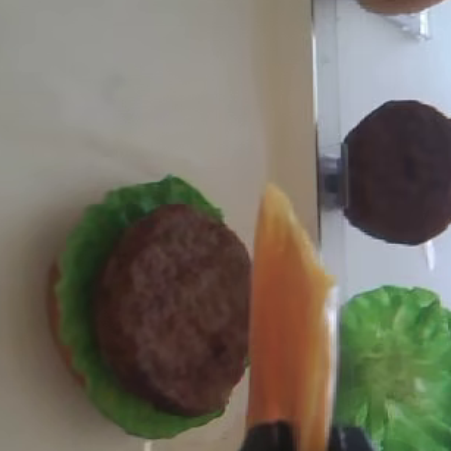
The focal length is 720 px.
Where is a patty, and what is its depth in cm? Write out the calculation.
Location: (172, 296)
Edges: (167, 410), (176, 204)
Span in pixels = √((176 - 167)² + (410 - 204)²) = 206 px
Actual span ≈ 8.8 cm
Depth = focal length · actual span / span in pixels = 720 · 8.8 / 206 = 30.8 cm
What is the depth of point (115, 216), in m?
0.307
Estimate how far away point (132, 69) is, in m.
0.350
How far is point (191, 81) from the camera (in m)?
0.380
